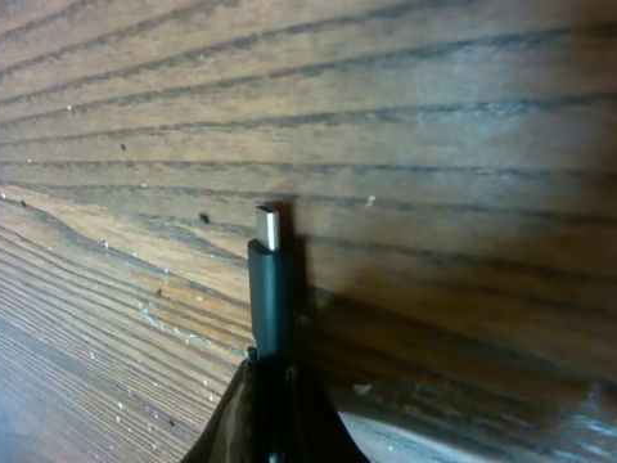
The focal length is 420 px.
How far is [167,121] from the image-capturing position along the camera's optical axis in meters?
0.09

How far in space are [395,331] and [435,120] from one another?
40 millimetres

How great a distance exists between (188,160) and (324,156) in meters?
0.03

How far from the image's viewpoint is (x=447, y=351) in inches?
3.00

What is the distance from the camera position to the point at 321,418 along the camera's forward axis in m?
0.07

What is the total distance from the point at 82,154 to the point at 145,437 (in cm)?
10.9

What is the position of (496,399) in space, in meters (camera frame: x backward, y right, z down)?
(-0.075, 0.033, 0.030)

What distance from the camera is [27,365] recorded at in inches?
7.51

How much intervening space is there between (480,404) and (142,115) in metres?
0.09

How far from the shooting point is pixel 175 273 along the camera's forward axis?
10.7 cm

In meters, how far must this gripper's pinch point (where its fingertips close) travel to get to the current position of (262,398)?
0.02

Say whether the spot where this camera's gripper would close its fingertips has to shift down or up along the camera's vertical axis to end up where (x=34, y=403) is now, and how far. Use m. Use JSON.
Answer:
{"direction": "down", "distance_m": 0.054}

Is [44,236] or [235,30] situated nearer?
[235,30]

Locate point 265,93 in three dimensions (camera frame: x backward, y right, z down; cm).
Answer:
(-7.4, -0.8, -2.5)

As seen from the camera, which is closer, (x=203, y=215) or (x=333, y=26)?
(x=333, y=26)

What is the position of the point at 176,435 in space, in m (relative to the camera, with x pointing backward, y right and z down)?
(-0.141, -0.045, 0.070)

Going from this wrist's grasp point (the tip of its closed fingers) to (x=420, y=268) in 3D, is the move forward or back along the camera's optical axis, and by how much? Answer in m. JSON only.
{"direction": "back", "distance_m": 0.022}

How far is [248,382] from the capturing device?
80 millimetres

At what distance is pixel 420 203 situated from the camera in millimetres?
69

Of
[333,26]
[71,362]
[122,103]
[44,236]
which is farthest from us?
[71,362]

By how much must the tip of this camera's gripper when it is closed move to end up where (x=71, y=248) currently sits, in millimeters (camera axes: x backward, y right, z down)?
(-33, -70, -29)

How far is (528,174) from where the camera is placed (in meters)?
0.06

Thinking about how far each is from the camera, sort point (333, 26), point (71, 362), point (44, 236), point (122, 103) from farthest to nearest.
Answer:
1. point (71, 362)
2. point (44, 236)
3. point (122, 103)
4. point (333, 26)

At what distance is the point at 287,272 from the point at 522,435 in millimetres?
51

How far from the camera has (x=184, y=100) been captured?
0.08 metres

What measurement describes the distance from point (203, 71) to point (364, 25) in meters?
0.03

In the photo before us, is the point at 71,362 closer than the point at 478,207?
No
